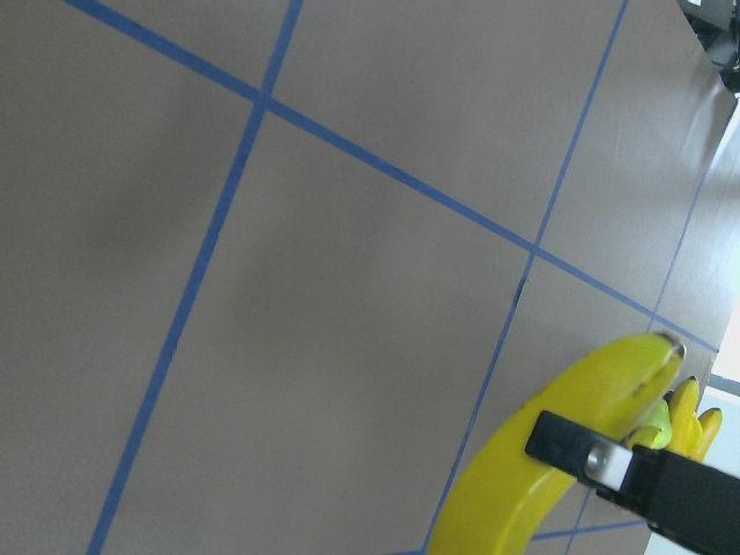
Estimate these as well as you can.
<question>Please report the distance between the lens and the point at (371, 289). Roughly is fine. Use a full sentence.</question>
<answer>The point at (371, 289) appears at a camera distance of 50 cm.</answer>
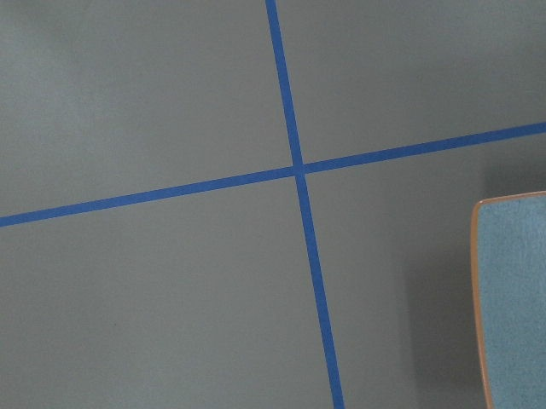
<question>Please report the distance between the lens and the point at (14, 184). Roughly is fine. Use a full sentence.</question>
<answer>The point at (14, 184) appears at a camera distance of 42 cm.</answer>
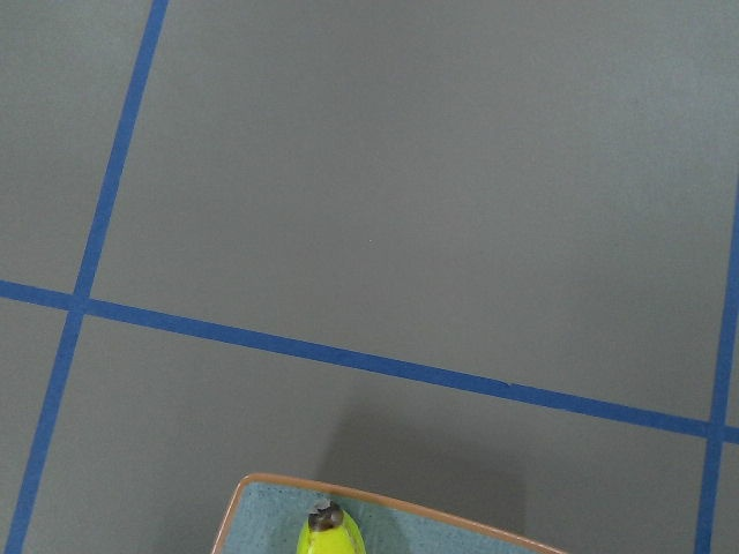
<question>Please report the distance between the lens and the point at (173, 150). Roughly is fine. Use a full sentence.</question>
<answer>The point at (173, 150) appears at a camera distance of 35 cm.</answer>
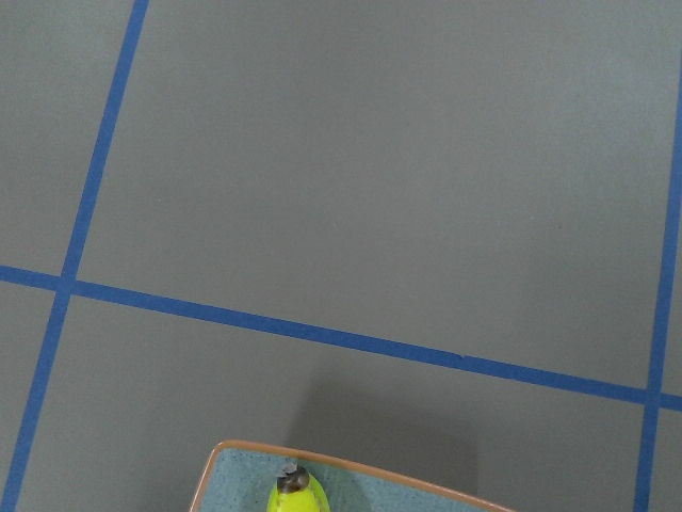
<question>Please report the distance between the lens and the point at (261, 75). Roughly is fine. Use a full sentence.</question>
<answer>The point at (261, 75) appears at a camera distance of 36 cm.</answer>
